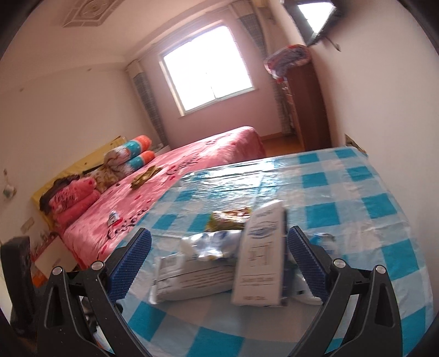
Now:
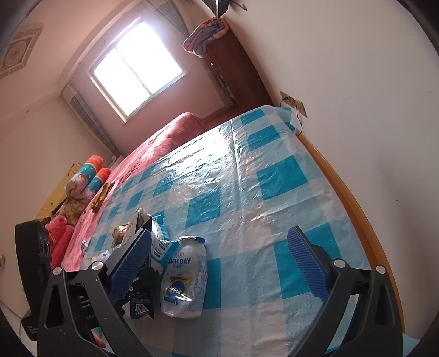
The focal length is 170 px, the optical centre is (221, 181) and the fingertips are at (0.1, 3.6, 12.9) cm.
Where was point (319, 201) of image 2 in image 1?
[403, 225]
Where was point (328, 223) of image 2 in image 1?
[408, 239]
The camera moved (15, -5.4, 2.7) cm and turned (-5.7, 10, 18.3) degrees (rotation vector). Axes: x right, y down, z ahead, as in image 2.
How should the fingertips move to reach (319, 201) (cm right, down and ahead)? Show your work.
In image 1: (403, 225)
Lens distortion: too large to triangulate
Depth by eye ≈ 14.8 cm
Right of the camera ≈ 9.8 cm
Down from the camera ≈ 2.0 cm
From the fingertips = (right, down, depth) − fingertips = (9.8, 2.0, 14.8) − (0.1, 3.6, 12.9) = (9.7, -1.6, 1.9) cm
If I closed now, would that point be between the fingertips? no
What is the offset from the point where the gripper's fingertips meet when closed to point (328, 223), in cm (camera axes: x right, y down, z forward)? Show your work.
In image 1: (408, 239)
Lens distortion: too large to triangulate
Depth by eye ≈ 12.8 cm
Right of the camera ≈ 9.7 cm
Down from the camera ≈ 3.8 cm
From the fingertips = (right, down, depth) − fingertips = (9.7, 3.8, 12.8) − (0.1, 3.6, 12.9) = (9.6, 0.2, -0.1) cm
If I closed now, would that point be between the fingertips? no
